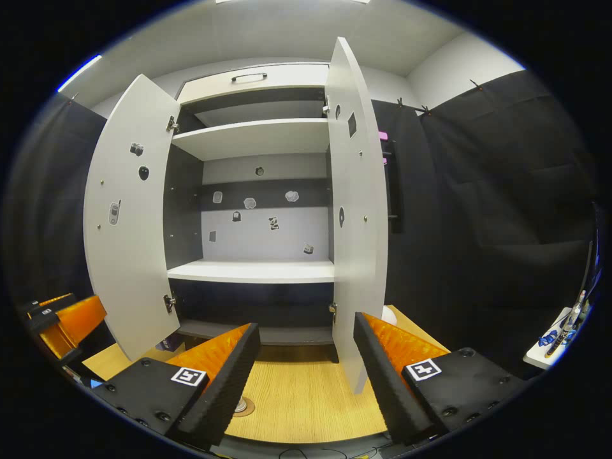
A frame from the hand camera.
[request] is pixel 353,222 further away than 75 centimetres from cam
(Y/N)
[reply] N
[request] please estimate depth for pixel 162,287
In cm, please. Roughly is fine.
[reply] 43
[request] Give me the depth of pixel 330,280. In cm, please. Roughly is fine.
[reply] 50
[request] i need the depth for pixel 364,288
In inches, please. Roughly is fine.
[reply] 11
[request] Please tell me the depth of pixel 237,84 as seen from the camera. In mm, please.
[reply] 459
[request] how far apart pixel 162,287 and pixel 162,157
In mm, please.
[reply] 408
